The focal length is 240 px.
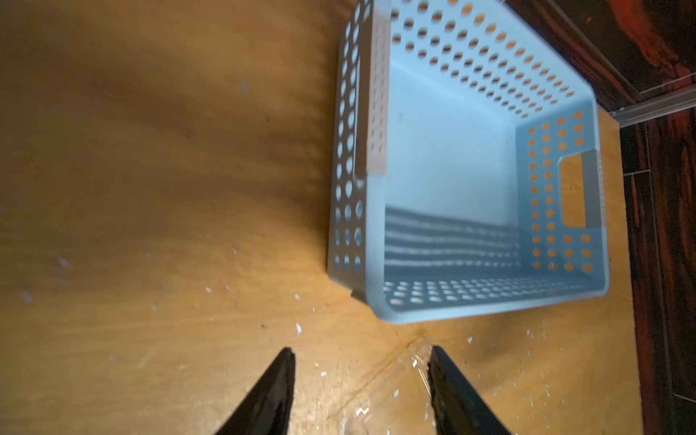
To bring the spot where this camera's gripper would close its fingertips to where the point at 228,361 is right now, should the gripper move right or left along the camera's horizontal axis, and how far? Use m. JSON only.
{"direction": "left", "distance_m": 0.078}

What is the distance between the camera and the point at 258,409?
6.5 centimetres

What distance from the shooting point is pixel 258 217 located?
0.546 feet

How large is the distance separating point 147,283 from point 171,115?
9.3cm

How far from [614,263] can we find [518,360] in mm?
412

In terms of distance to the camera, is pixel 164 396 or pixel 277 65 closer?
pixel 164 396

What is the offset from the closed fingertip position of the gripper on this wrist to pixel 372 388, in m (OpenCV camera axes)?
(0.016, 0.081, 0.107)

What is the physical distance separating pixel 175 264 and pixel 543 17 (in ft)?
1.818

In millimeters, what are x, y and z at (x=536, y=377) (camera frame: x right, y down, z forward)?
(249, 202, 330)

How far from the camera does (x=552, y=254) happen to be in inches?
11.41

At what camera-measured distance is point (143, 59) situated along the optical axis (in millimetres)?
141

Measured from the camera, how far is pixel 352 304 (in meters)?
0.197

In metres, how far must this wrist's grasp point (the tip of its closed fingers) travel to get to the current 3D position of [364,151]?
0.090

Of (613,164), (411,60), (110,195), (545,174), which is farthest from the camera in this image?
(613,164)

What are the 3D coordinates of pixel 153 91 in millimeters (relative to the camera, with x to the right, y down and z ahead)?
(-117, -70, 143)

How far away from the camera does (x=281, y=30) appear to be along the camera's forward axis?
0.184 meters

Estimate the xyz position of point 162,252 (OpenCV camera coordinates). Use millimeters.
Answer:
(-109, 18, 140)

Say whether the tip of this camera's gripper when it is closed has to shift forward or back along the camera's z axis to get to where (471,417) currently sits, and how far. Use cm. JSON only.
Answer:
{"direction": "back", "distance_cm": 3.8}

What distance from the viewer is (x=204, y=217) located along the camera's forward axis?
0.495 ft

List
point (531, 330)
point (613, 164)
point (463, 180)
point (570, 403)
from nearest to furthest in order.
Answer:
point (463, 180)
point (531, 330)
point (570, 403)
point (613, 164)

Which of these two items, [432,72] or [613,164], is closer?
[432,72]

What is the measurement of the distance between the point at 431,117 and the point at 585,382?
0.494m

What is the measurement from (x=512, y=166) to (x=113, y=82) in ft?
1.289

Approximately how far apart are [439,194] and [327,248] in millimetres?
136

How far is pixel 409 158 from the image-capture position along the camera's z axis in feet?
0.777

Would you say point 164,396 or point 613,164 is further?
point 613,164

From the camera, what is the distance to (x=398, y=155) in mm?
230
